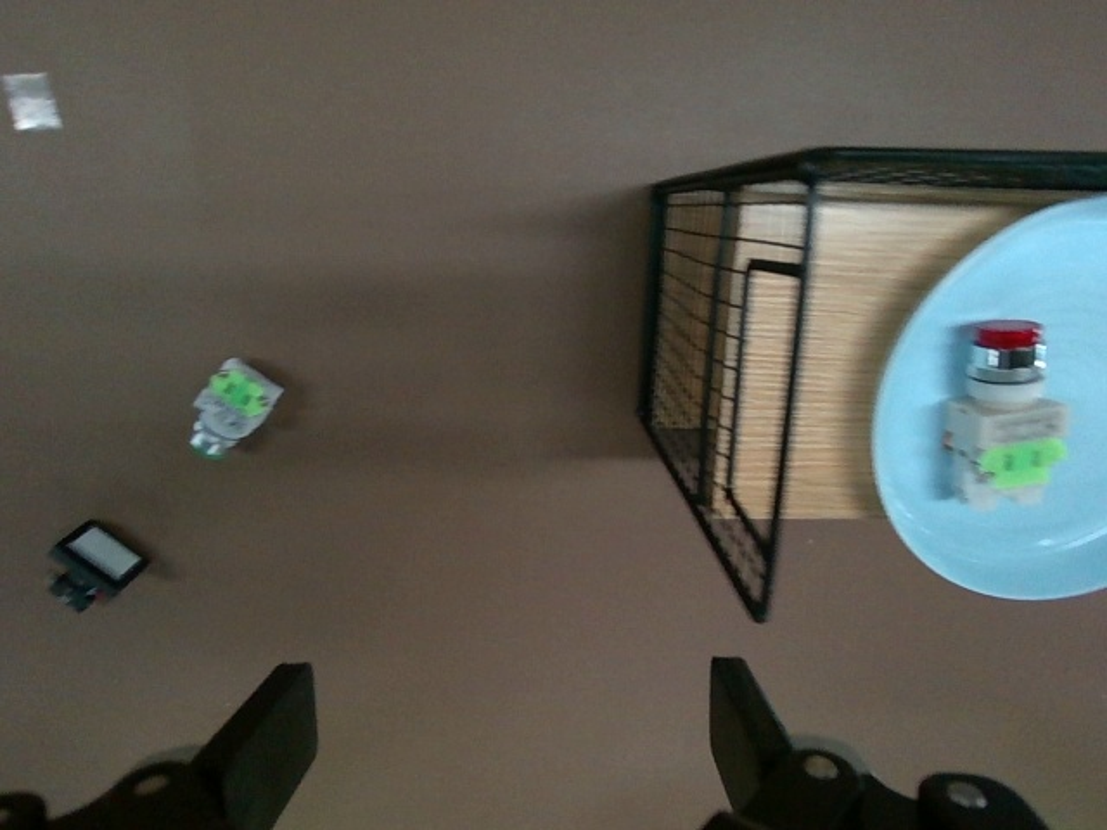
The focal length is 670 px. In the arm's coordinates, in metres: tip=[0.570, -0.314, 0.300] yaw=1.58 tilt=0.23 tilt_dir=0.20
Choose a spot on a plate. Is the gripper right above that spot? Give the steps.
Plate: pixel (1038, 545)
Going straight down, the gripper lands at: (522, 372)
Error right in the image ≈ 0.259 m
Error up in the image ≈ -0.057 m
Image right, in the arm's axes = (cos(yaw), sin(yaw)) = (cos(1.58), sin(1.58)) = (-0.009, 1.000)
Image up, in the arm's axes = (-sin(yaw), cos(yaw)) = (-1.000, -0.009)
Move = error right * image right + error up * image up = 0.259 * (-0.009, 1.000) + (-0.057) * (-1.000, -0.009) = (0.055, 0.260) m
Goal = tip + move = (0.570, -0.314) + (0.055, 0.260) = (0.625, -0.054) m
Length of the move = sqrt(0.055^2 + 0.260^2) = 0.266 m
Lined up (within 0.02 m)? 0.266 >= 0.02, so no
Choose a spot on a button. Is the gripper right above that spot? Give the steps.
Button: pixel (1004, 424)
Going straight down, the gripper lands at: (522, 372)
Error right in the image ≈ 0.215 m
Error up in the image ≈ 0.014 m, ignoring height (the point only appears below the landing spot because of the viewpoint)
Image right, in the arm's axes = (cos(yaw), sin(yaw)) = (cos(1.58), sin(1.58)) = (-0.009, 1.000)
Image up, in the arm's axes = (-sin(yaw), cos(yaw)) = (-1.000, -0.009)
Move = error right * image right + error up * image up = 0.215 * (-0.009, 1.000) + 0.014 * (-1.000, -0.009) = (-0.016, 0.215) m
Goal = tip + move = (0.570, -0.314) + (-0.016, 0.215) = (0.554, -0.099) m
Length of the move = sqrt((-0.016)^2 + 0.215^2) = 0.216 m
Lined up (within 0.02 m)? 0.216 >= 0.02, so no
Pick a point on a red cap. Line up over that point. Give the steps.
Red cap: pixel (1007, 336)
Going straight down, the gripper lands at: (522, 372)
Error right in the image ≈ 0.213 m
Error up in the image ≈ 0.053 m
Image right, in the arm's axes = (cos(yaw), sin(yaw)) = (cos(1.58), sin(1.58)) = (-0.009, 1.000)
Image up, in the arm's axes = (-sin(yaw), cos(yaw)) = (-1.000, -0.009)
Move = error right * image right + error up * image up = 0.213 * (-0.009, 1.000) + 0.053 * (-1.000, -0.009) = (-0.055, 0.213) m
Goal = tip + move = (0.570, -0.314) + (-0.055, 0.213) = (0.515, -0.101) m
Length of the move = sqrt((-0.055)^2 + 0.213^2) = 0.220 m
Lined up before the move (within 0.02 m)? 0.220 >= 0.02, so no
